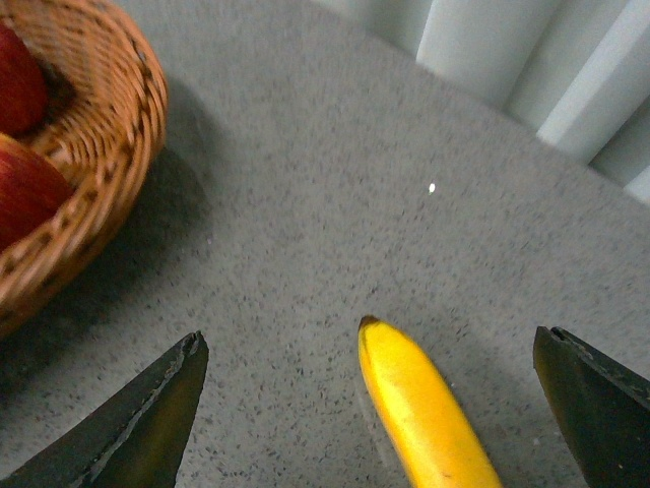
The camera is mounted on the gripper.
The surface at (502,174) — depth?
28 cm
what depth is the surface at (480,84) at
32 cm
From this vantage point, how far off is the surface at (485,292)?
23 cm
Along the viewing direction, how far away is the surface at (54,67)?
28 cm
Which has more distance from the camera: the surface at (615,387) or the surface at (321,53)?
the surface at (321,53)
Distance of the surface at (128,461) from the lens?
7 cm
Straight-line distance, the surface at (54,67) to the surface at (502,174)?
32 cm
